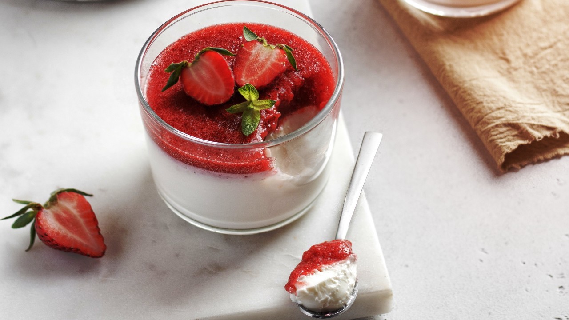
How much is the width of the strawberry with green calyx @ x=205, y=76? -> 2.6cm
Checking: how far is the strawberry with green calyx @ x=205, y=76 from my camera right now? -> 40.7cm
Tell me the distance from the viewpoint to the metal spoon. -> 45.1cm
